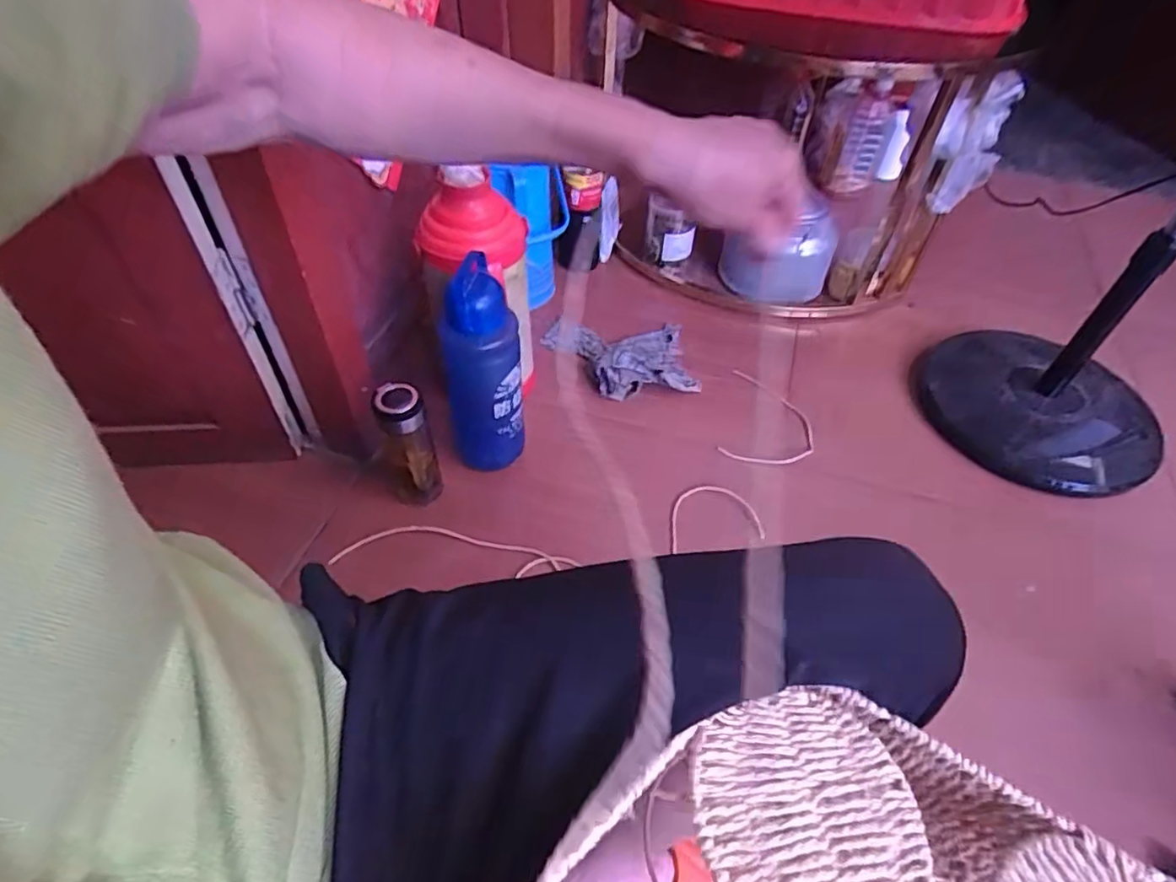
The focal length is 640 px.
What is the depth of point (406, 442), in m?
0.844
